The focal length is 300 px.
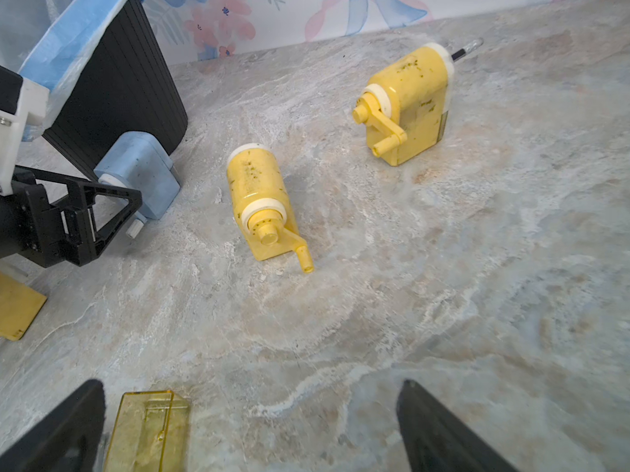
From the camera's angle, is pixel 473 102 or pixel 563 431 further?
pixel 473 102

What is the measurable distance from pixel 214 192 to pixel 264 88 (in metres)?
0.206

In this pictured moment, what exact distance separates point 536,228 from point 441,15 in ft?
1.243

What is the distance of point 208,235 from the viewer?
31.6cm

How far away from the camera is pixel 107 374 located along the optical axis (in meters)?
0.245

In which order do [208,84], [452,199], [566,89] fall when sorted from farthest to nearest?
[208,84]
[566,89]
[452,199]

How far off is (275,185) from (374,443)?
0.571 feet

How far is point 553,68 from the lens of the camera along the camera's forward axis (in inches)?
14.75

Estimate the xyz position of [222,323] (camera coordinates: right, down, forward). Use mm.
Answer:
(-84, 72, 260)

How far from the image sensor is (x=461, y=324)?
9.49 inches

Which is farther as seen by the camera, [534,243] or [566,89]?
[566,89]

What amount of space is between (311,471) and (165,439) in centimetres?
10.6

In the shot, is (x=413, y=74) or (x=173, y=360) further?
(x=413, y=74)

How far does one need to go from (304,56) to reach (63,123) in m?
0.366

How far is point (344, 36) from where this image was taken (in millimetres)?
530

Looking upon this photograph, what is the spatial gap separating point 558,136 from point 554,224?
9.8 centimetres

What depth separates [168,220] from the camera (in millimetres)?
337

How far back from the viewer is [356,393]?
222 millimetres

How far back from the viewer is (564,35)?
402 millimetres

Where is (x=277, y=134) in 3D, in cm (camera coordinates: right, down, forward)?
(-5.4, -12.6, 39.4)

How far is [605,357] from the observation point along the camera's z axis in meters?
0.223

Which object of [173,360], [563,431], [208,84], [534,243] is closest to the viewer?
[563,431]

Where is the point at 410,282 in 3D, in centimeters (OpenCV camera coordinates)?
(7.2, 3.4, 26.2)
